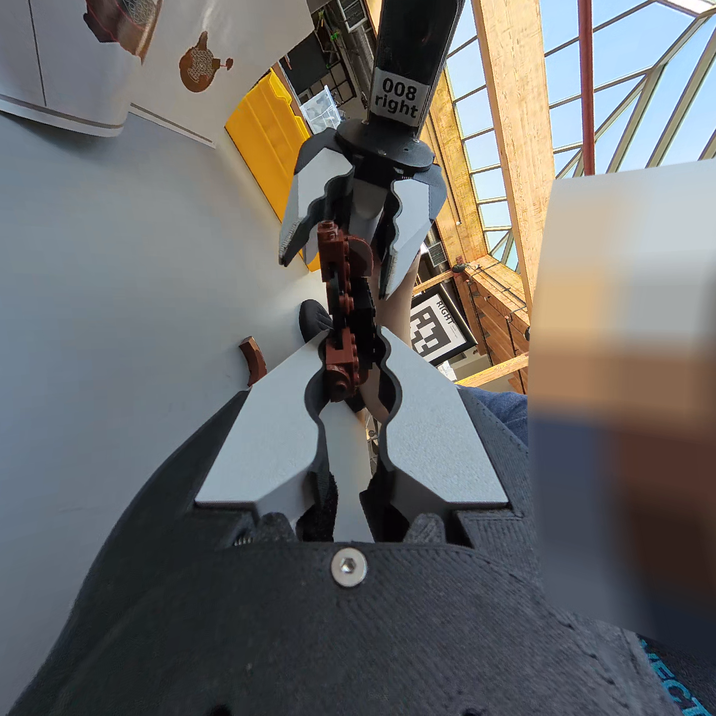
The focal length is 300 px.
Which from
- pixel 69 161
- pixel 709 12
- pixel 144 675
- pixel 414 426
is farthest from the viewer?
pixel 709 12

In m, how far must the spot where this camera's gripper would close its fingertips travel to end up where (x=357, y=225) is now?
0.15

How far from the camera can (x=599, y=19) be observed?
186.73 inches

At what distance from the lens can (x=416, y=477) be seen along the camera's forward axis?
68mm

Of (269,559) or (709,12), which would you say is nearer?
(269,559)

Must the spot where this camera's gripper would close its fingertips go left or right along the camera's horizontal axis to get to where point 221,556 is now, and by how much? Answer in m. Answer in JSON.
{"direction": "left", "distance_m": 0.023}

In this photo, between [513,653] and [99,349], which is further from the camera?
[99,349]

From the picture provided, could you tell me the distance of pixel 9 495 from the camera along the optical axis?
9.2 cm

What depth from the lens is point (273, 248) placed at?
43.1 centimetres

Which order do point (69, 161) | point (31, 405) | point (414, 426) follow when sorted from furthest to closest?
point (69, 161)
point (31, 405)
point (414, 426)

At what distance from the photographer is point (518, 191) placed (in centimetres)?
417.7

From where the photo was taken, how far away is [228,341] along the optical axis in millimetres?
232

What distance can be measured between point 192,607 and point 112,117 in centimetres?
25.2

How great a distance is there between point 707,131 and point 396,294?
22.652 ft

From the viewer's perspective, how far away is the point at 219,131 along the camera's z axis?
0.37m

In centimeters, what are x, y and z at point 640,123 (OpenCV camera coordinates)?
(465.1, -384.7, 493.9)

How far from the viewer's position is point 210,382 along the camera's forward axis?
0.639 feet

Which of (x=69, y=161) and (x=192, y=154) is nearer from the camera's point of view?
(x=69, y=161)

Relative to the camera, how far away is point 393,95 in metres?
0.21

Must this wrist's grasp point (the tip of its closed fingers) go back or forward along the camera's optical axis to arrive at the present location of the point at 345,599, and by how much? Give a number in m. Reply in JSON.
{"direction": "back", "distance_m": 0.106}

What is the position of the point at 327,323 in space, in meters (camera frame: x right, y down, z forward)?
(-0.047, -0.053, 0.455)

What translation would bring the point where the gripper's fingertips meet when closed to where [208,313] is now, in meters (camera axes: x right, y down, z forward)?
(-0.111, -0.019, 0.071)

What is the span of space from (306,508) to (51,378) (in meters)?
0.12

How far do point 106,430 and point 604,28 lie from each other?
26.409 feet

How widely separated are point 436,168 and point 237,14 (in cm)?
22.9

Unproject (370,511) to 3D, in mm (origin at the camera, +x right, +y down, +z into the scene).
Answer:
(13, 169, 330)

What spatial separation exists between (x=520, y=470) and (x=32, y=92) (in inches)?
10.21
